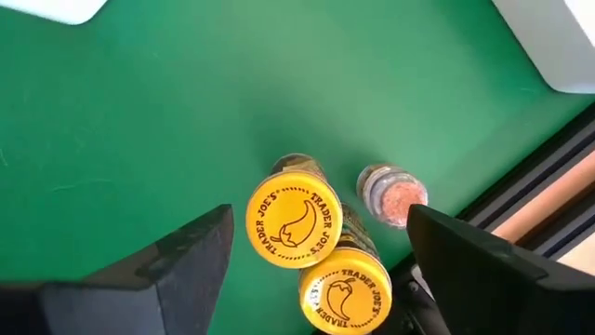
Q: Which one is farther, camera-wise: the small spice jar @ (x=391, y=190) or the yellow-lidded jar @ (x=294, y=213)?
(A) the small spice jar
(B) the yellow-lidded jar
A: A
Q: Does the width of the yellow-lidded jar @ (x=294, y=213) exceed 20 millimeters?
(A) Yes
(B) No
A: A
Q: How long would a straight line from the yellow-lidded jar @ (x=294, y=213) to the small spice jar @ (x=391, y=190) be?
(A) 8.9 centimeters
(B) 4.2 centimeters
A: A
